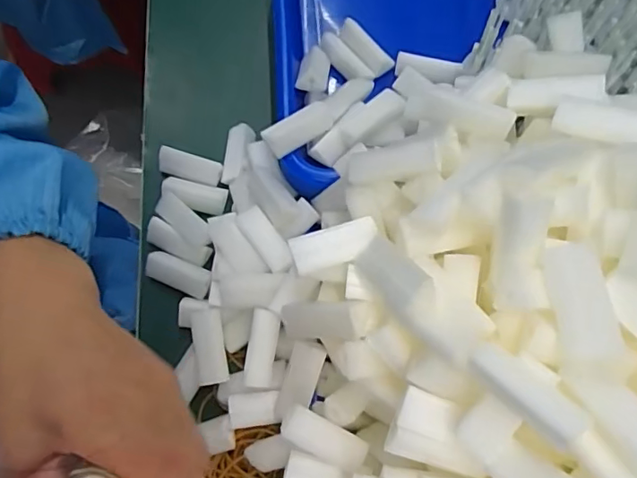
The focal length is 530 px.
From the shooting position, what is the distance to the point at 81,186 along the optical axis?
32.6 centimetres

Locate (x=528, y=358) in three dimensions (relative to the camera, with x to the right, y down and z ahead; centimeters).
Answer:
(8.4, 4.8, 21.6)

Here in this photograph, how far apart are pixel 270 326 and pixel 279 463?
77mm

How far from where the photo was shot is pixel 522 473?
0.21 metres

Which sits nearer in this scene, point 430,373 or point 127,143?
point 430,373

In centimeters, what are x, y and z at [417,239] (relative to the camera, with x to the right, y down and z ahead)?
(4.7, 0.0, 25.7)

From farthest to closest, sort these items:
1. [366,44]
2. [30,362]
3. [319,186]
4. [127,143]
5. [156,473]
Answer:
[127,143], [366,44], [319,186], [30,362], [156,473]

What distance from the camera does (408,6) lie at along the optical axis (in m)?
0.47

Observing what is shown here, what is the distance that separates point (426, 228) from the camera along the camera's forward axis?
25.5 cm

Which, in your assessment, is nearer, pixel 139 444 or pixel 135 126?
pixel 139 444

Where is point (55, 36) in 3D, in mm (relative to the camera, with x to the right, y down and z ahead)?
(-480, -369, 960)

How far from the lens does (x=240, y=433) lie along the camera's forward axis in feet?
1.02

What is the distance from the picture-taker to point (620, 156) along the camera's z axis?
0.24m

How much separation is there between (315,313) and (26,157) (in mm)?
182

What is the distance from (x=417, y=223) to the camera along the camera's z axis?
0.838 feet

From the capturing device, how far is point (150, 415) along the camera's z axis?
212 millimetres

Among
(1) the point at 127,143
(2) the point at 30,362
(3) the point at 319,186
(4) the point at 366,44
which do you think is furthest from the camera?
(1) the point at 127,143

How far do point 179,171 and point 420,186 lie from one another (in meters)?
0.19

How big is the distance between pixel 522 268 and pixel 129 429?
173 mm

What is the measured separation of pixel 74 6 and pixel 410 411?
99.8cm

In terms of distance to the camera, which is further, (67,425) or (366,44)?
(366,44)

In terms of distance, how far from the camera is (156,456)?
194 millimetres

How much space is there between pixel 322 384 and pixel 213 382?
69mm
